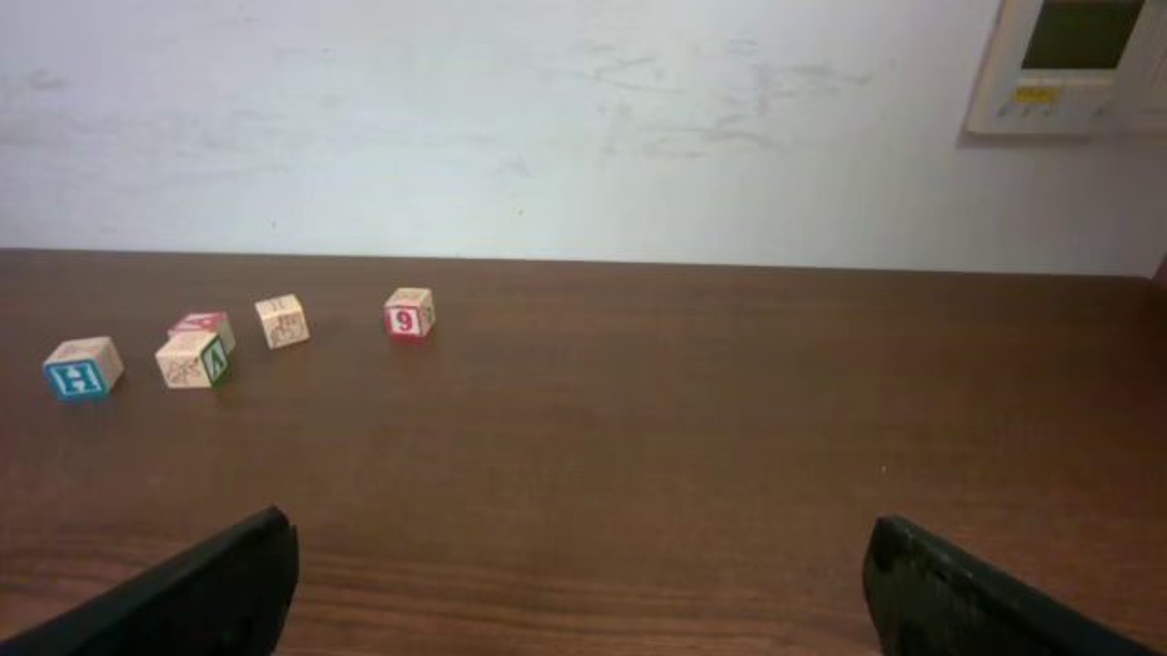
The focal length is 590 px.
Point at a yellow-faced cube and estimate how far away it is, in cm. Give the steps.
Pixel: (281, 312)
Edges: (277, 299), (289, 342)
Apparent size = √((289 - 277)² + (342 - 299)²) = 45 px
Actual size ≈ 3.6 cm
Depth = focal length × actual size / apparent size = 590 × 3.6 / 45 = 47.2 cm
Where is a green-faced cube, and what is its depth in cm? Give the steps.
Pixel: (192, 356)
Edges: (192, 332), (192, 387)
Apparent size = 387 - 332 = 55 px
Actual size ≈ 3.9 cm
Depth = focal length × actual size / apparent size = 590 × 3.9 / 55 = 41.8 cm
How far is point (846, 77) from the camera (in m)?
0.530
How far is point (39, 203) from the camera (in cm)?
62.9
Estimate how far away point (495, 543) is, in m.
0.306
